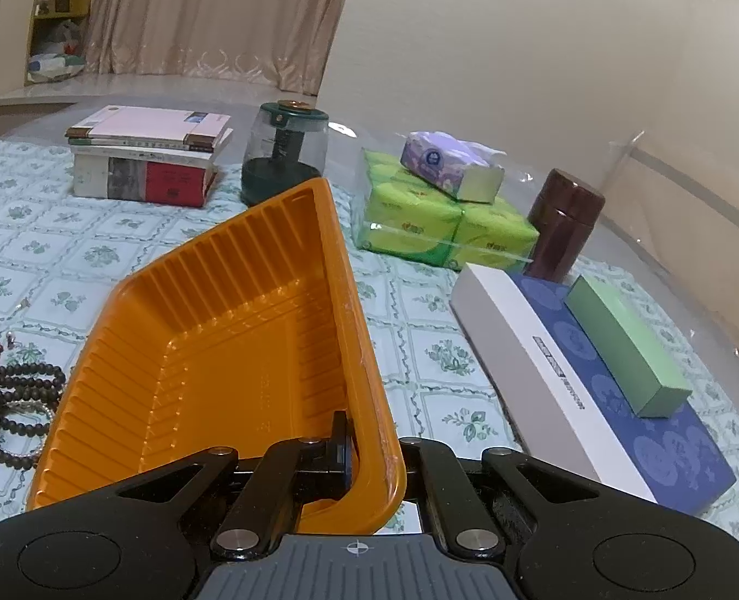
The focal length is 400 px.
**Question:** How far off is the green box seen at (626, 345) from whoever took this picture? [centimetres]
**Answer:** approximately 36.4 cm

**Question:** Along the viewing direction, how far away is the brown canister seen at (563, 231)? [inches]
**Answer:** approximately 23.6 in

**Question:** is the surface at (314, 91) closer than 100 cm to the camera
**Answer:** no

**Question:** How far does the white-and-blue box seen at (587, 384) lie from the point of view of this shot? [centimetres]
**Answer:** approximately 34.8 cm

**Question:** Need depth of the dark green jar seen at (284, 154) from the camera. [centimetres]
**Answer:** approximately 54.1 cm

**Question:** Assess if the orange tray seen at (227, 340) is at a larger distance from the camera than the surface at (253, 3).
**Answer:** no

